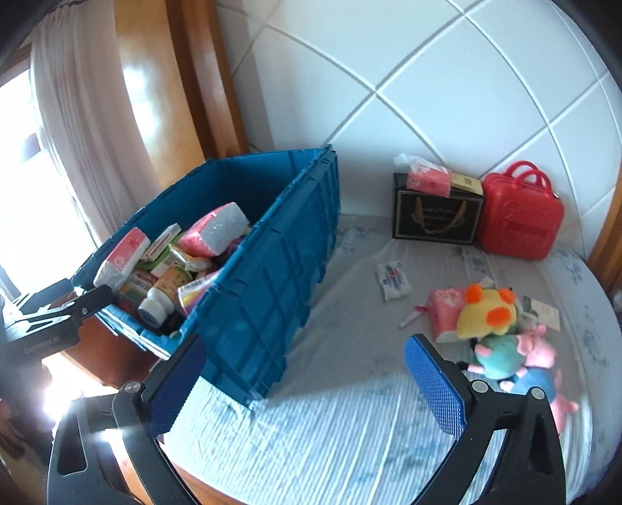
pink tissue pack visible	yep
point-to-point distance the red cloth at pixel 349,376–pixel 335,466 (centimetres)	not found
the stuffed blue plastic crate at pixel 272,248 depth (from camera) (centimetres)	29.9
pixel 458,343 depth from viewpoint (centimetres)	42.5
